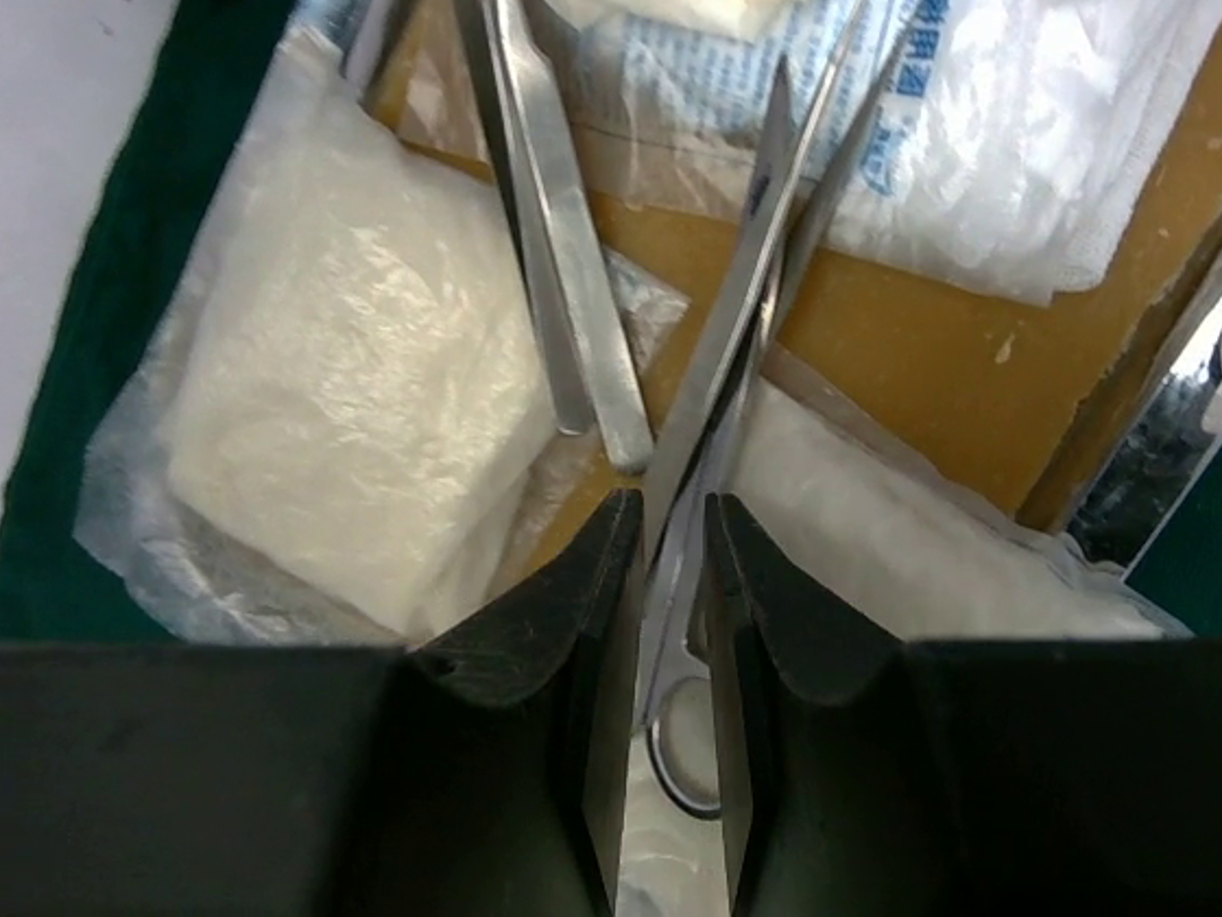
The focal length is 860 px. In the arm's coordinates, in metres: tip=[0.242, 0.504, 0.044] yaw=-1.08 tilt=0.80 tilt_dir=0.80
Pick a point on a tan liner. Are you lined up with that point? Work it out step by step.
Tan liner: at (1007, 361)
Spot straight below the gripper: (679, 482)
Gap right in the image ≈ 0.057 m
Gap up in the image ≈ 0.024 m
Image right, in the arm's axes = (cos(yaw), sin(yaw)) = (cos(-1.08), sin(-1.08)) = (0.471, -0.882)
Image up, in the arm's axes = (-sin(yaw), cos(yaw)) = (0.882, 0.471)
Move = gap right × image right + gap up × image up = 0.057 × (0.471, -0.882) + 0.024 × (0.882, 0.471) = (0.048, -0.039) m
New position = tip + move = (0.242, 0.504) + (0.048, -0.039) = (0.290, 0.465) m
Length of the move = √(0.048² + (-0.039)²) = 0.062 m
Lined up (within 0.02 m)? 0.062 ≥ 0.02, so no
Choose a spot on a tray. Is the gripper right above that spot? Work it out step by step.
Tray: at (1214, 361)
Spot straight below the gripper: (679, 482)
Gap right in the image ≈ 0.088 m
Gap up in the image ≈ 0.025 m
Image right, in the arm's axes = (cos(yaw), sin(yaw)) = (cos(-1.08), sin(-1.08)) = (0.471, -0.882)
Image up, in the arm's axes = (-sin(yaw), cos(yaw)) = (0.882, 0.471)
Move = gap right × image right + gap up × image up = 0.088 × (0.471, -0.882) + 0.025 × (0.882, 0.471) = (0.063, -0.066) m
New position = tip + move = (0.242, 0.504) + (0.063, -0.066) = (0.305, 0.438) m
Length of the move = √(0.063² + (-0.066)²) = 0.091 m
Lined up (within 0.02 m)? 0.091 ≥ 0.02, so no
